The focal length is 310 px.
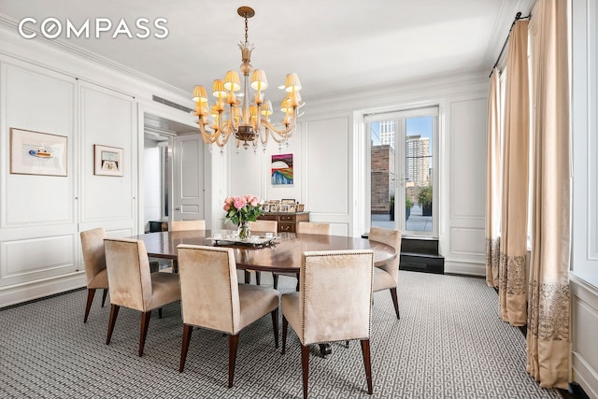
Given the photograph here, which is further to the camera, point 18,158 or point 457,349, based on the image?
point 18,158

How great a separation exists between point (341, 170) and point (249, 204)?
2945 mm

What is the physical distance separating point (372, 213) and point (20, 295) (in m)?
4.98

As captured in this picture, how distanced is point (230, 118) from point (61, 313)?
259 cm

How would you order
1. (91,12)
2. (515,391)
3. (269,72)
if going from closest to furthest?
(515,391), (91,12), (269,72)

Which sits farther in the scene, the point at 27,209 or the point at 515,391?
the point at 27,209

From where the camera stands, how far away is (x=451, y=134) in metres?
4.59

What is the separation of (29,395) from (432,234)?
5.06m

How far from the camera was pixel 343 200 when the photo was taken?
17.7ft

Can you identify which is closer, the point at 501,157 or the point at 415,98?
the point at 501,157

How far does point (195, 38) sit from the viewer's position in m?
3.41

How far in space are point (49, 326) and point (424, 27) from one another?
15.2 feet

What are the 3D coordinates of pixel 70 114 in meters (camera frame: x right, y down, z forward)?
(-2.80, -1.04, 3.76)

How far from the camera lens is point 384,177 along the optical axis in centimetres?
548

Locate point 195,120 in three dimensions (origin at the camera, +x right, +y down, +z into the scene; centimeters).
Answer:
(-193, -149, 574)

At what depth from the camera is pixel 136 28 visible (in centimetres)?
323

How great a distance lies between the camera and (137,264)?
2.23m

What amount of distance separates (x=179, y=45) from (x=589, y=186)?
3986 mm

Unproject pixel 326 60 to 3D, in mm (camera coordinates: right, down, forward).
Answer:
(359, -1811, 3988)

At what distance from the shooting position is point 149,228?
794 centimetres

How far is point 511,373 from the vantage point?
6.60 ft

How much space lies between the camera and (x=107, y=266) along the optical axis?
2.38 m

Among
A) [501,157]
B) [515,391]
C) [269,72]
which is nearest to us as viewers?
[515,391]
